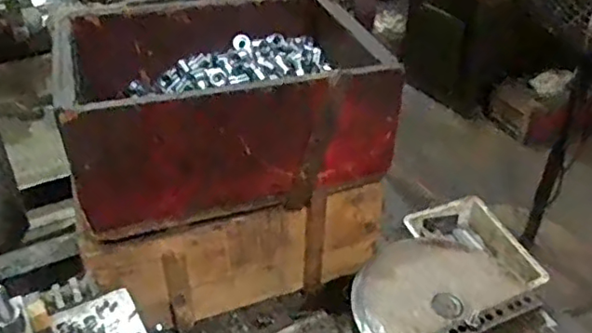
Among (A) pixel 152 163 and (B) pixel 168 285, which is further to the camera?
(B) pixel 168 285

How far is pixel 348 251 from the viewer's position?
760mm

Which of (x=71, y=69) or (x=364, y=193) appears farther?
(x=364, y=193)

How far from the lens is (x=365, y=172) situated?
0.681m

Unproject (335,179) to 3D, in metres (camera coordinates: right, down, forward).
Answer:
(0.046, 0.016, 0.674)

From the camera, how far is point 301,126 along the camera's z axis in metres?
0.613

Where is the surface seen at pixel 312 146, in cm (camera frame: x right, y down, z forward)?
(1.8, -2.2, 63.2)

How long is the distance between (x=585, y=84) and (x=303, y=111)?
7.047 ft

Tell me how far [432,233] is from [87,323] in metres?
0.509

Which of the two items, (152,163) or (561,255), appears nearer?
(152,163)

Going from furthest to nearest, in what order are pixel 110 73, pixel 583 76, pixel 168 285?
pixel 583 76 → pixel 110 73 → pixel 168 285

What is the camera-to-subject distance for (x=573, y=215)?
6.418 feet

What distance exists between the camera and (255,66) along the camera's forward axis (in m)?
0.710

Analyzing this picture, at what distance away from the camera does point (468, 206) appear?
0.854 m

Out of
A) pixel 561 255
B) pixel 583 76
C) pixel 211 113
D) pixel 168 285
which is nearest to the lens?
pixel 211 113

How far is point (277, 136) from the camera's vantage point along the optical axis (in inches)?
24.03

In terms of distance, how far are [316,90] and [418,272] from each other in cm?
22.0

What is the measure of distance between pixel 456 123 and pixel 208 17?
2.011 m

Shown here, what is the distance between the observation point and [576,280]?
5.392 ft

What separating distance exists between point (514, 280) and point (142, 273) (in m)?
0.402

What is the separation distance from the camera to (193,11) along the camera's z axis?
0.744 m

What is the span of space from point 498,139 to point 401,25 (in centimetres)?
73.8

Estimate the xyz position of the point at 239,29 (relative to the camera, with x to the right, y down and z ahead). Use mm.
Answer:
(-74, -181, 763)
